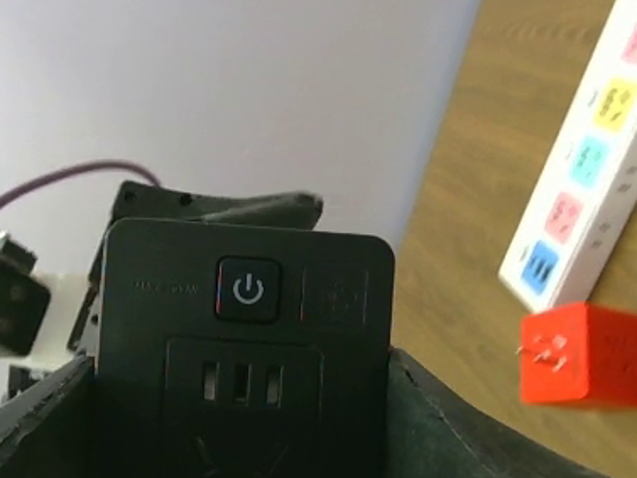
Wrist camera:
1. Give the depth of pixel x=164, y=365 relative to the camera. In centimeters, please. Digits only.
12.8
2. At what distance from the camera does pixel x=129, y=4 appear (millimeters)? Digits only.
745
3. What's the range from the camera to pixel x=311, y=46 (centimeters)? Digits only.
79.9
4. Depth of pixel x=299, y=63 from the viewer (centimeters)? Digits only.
80.3
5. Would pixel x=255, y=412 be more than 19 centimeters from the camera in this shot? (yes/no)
no
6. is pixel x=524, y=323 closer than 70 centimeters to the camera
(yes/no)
yes
